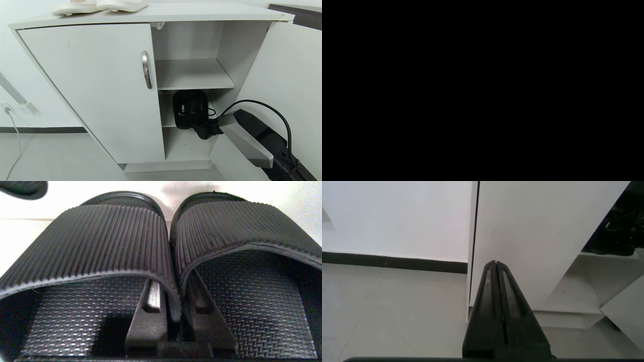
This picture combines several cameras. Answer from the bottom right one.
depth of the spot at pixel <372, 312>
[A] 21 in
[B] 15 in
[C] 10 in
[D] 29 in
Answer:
A
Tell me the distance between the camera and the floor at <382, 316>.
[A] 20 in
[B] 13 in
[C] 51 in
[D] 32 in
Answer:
A
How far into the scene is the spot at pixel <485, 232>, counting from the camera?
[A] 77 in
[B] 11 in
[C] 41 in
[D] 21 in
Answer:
B
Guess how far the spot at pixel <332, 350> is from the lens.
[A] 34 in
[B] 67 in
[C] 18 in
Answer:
C
